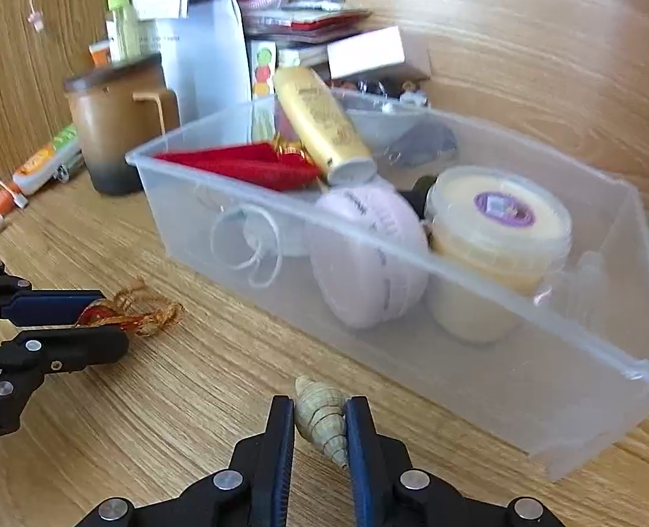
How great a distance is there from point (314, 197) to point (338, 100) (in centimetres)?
10.7

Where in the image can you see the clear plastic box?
[593,400]

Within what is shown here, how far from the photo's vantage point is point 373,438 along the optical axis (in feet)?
0.290

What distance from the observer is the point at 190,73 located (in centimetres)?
33.1

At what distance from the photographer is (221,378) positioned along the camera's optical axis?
160 millimetres

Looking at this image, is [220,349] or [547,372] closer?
[547,372]

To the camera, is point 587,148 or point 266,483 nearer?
point 266,483

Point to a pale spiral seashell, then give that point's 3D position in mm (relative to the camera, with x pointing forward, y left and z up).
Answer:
(322,415), at (110, 1, -47)

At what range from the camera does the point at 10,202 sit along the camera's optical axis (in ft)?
0.953

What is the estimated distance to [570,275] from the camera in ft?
0.709

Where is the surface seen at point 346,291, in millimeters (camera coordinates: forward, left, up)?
(141, -8, -11)

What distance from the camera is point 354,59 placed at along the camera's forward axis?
0.963 feet

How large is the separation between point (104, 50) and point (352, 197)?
40.3 centimetres

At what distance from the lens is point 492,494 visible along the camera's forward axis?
118 mm

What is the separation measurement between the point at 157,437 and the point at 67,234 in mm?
211

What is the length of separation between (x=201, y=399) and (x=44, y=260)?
0.637ft

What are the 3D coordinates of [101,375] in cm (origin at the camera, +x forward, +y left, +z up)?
(15.8, 11.3, -5.3)

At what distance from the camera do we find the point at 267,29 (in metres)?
0.276
